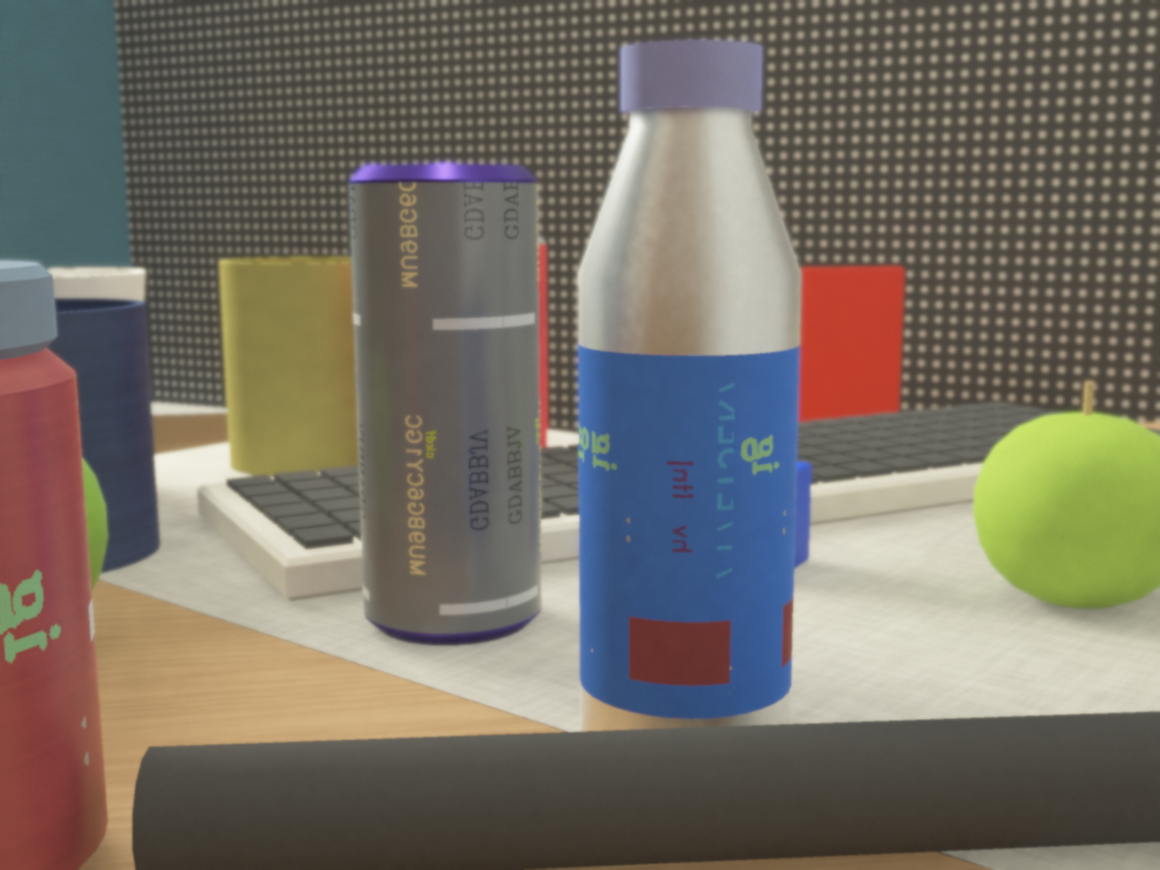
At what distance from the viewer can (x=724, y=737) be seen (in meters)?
0.244

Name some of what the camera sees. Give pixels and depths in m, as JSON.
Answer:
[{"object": "bottle", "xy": [687, 408], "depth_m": 0.268}, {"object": "mug", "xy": [289, 363], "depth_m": 0.592}]

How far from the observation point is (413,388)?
1.166 feet

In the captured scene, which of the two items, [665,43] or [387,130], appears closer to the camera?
[665,43]

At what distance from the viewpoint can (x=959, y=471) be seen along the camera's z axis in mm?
540

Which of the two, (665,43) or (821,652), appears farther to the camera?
(821,652)

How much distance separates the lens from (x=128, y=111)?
16.055ft

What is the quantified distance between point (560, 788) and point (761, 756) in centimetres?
3.7

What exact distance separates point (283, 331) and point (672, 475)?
0.358m

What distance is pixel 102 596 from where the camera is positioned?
1.380 ft

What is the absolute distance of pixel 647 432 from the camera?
271 millimetres

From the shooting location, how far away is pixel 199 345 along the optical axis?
4926 millimetres

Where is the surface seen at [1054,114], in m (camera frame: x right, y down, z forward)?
(1.280, -0.865, 3.533)

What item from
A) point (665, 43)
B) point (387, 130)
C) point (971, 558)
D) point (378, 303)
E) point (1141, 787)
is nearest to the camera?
point (1141, 787)

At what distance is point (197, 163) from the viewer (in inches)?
188.72

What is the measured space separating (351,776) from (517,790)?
0.098 feet

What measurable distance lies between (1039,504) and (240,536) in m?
0.266

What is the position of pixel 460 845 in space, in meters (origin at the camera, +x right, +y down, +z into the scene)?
(-0.021, 0.073, 0.233)
